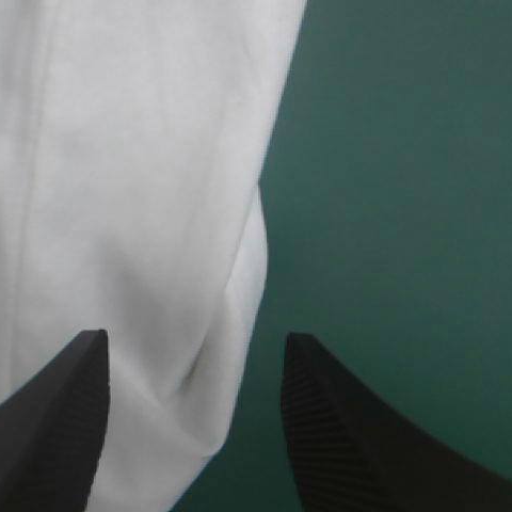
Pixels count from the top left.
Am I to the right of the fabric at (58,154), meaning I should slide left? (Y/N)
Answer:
Y.
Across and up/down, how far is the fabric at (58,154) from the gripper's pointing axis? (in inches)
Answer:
1.6 in left and 1.5 in up.
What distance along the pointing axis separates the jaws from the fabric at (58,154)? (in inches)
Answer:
2.1 in.
